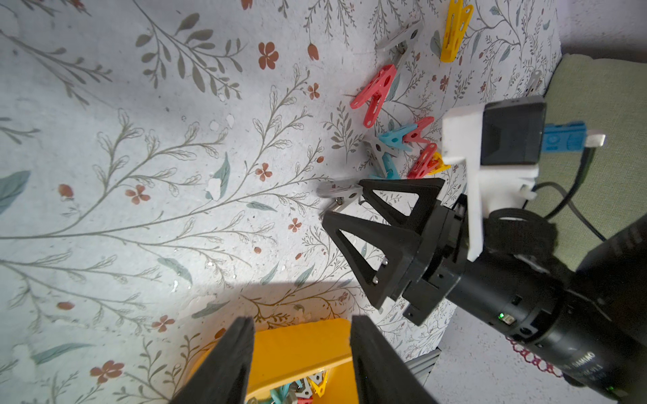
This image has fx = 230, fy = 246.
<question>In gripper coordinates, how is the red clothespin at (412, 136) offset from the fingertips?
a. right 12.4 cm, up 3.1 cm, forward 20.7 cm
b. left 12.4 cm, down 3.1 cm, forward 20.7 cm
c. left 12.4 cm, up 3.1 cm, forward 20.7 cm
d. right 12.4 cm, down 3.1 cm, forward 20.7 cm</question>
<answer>a</answer>
